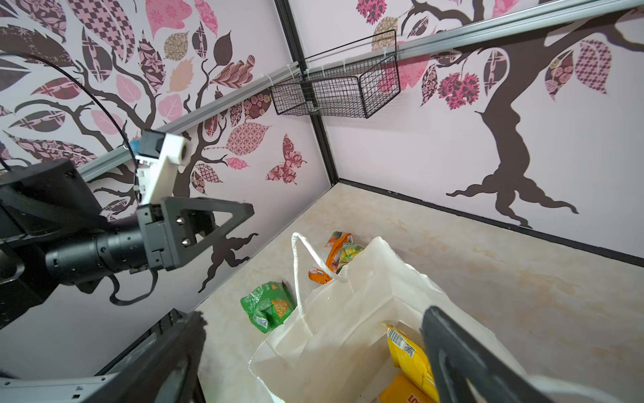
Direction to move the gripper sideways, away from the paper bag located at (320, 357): left.
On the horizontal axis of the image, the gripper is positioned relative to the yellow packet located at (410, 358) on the left.
